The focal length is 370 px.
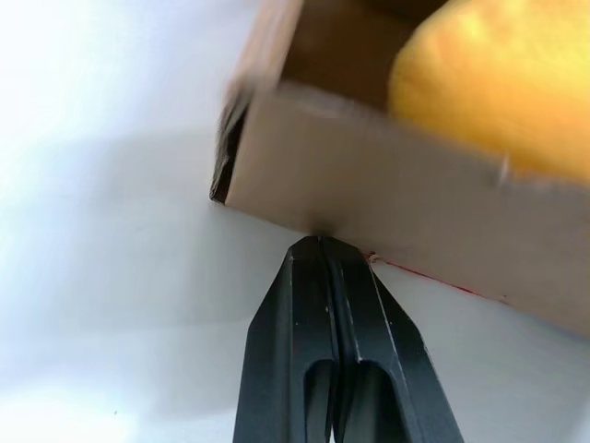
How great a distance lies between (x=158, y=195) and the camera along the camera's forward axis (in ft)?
0.32

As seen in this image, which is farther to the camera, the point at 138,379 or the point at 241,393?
the point at 138,379

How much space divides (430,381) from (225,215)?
6.3 cm

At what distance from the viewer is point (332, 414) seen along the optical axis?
62 mm

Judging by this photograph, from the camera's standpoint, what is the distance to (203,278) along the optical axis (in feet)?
0.30

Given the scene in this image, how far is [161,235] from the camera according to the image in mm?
93

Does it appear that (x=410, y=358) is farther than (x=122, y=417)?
No

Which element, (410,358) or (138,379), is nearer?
(410,358)

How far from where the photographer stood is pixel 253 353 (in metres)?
0.06

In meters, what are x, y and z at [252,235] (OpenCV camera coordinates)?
(-0.011, 0.004, 0.098)

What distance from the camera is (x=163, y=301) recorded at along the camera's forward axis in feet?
0.29

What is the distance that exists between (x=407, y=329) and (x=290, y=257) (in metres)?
0.03

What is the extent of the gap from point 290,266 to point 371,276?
0.02 meters

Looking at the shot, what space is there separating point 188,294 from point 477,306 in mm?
81

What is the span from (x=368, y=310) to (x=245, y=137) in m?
0.04

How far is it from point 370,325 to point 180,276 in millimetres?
51

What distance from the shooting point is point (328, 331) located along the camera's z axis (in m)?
0.06

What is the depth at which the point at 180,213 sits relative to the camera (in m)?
0.10

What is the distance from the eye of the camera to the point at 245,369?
0.06 m

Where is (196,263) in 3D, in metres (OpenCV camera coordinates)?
(-0.025, 0.011, 0.093)

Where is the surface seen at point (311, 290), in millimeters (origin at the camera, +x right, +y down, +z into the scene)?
(3, 13, 68)
